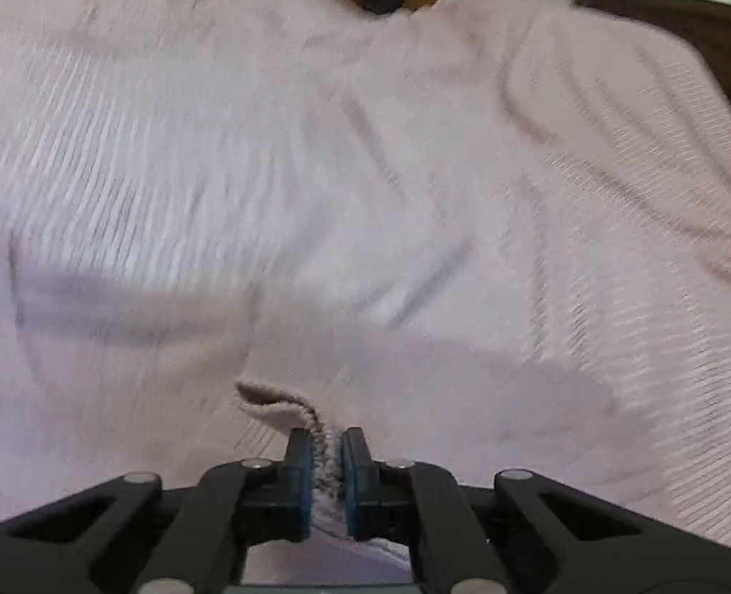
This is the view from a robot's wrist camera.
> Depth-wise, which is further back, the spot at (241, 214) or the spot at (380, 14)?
The spot at (380, 14)
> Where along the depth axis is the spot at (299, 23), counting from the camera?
101.5 cm
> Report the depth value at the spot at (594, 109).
88.7 cm
